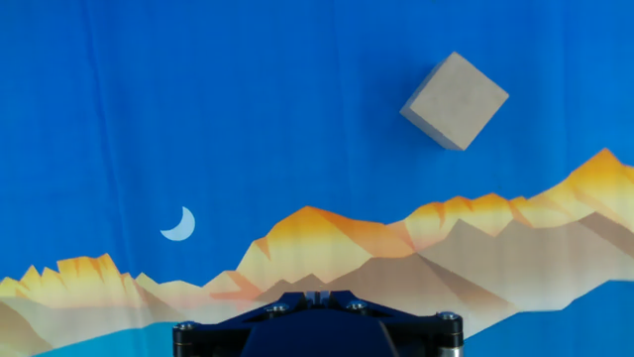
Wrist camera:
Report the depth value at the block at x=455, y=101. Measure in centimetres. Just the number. 37.4
